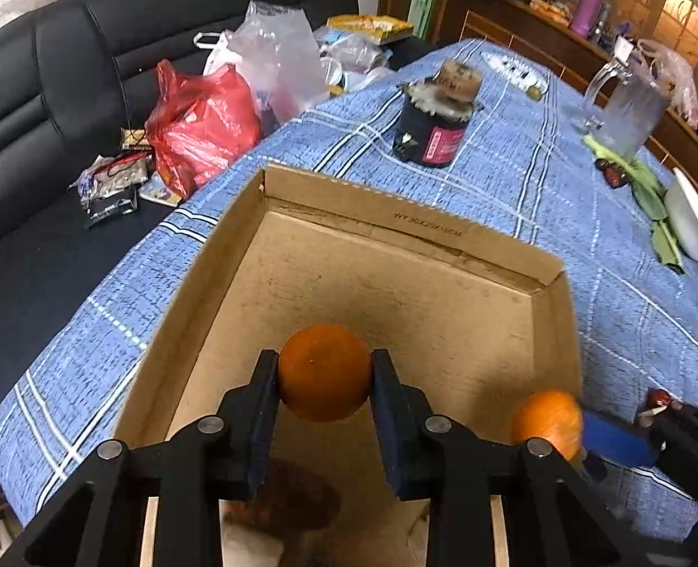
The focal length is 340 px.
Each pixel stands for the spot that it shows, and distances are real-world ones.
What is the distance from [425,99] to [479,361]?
0.638ft

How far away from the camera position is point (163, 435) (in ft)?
0.428

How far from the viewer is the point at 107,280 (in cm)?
17.4

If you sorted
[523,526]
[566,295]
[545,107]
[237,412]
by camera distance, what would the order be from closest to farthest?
1. [523,526]
2. [237,412]
3. [566,295]
4. [545,107]

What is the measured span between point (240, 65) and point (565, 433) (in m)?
0.732

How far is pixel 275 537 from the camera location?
0.118m

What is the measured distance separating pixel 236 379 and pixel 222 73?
0.617m

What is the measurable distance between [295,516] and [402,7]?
1579mm

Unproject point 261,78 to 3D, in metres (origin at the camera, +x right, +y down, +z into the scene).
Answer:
(-0.163, -0.398, 0.563)

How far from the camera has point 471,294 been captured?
0.682 ft

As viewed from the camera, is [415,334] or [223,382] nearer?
[223,382]

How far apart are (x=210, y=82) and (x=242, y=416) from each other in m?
0.658

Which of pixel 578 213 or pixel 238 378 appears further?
pixel 578 213

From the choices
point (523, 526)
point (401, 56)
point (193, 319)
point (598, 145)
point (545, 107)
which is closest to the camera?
point (523, 526)

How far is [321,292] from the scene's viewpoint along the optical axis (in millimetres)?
188

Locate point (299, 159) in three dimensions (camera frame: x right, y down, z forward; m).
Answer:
(-0.035, -0.090, 0.237)

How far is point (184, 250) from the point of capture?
18.7 centimetres

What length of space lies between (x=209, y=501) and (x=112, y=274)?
17.8 cm

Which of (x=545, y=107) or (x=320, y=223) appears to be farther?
(x=545, y=107)

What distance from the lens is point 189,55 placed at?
2.214 ft

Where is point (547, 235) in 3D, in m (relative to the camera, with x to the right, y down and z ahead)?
(0.167, -0.038, 0.252)

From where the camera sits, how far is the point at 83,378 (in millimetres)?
133

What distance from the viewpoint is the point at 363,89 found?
0.296 metres
